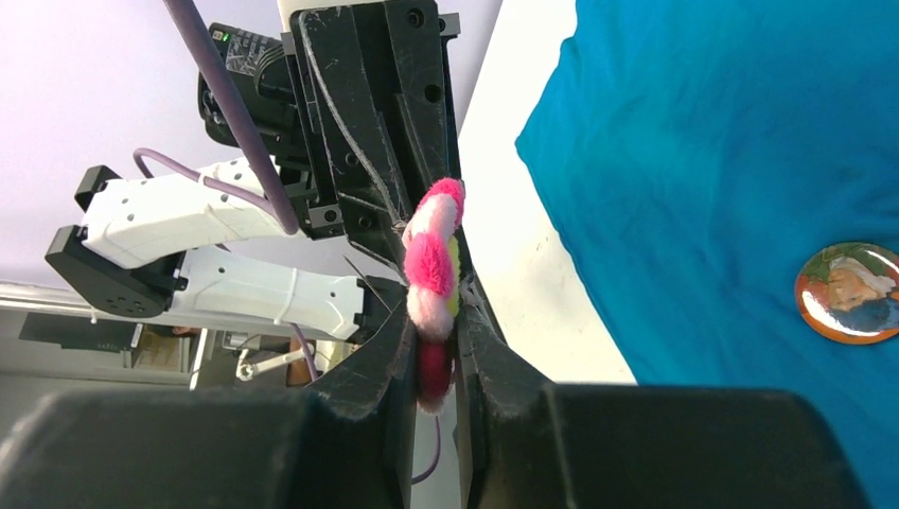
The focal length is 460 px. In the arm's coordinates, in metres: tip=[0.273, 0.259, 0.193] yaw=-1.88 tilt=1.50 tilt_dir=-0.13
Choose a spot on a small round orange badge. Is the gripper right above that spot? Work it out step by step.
Small round orange badge: pixel (847, 283)
Where the gripper would land: (810, 362)
Gap right in the image ≈ 0.028 m
Gap up in the image ≈ 0.027 m
Image right, in the arm's axes = (cos(yaw), sin(yaw)) = (cos(-1.88), sin(-1.88)) = (-0.304, -0.953)
Image up, in the arm's axes = (-sin(yaw), cos(yaw)) = (0.953, -0.304)
Move = gap right × image right + gap up × image up = 0.028 × (-0.304, -0.953) + 0.027 × (0.953, -0.304) = (0.017, -0.035) m
New position = tip + move = (0.273, 0.259) + (0.017, -0.035) = (0.290, 0.224) m
Length of the move = √(0.017² + (-0.035)²) = 0.039 m
Lined up (within 0.02 m)? 0.039 ≥ 0.02, so no
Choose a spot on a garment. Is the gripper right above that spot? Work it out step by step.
Garment: pixel (709, 138)
Where the gripper would land: (810, 362)
Gap right in the image ≈ -0.007 m
Gap up in the image ≈ 0.141 m
Image right, in the arm's axes = (cos(yaw), sin(yaw)) = (cos(-1.88), sin(-1.88)) = (-0.304, -0.953)
Image up, in the arm's axes = (-sin(yaw), cos(yaw)) = (0.953, -0.304)
Move = gap right × image right + gap up × image up = -0.007 × (-0.304, -0.953) + 0.141 × (0.953, -0.304) = (0.137, -0.036) m
New position = tip + move = (0.273, 0.259) + (0.137, -0.036) = (0.410, 0.223) m
Length of the move = √(0.137² + (-0.036)²) = 0.142 m
Lined up (within 0.02 m)? 0.142 ≥ 0.02, so no
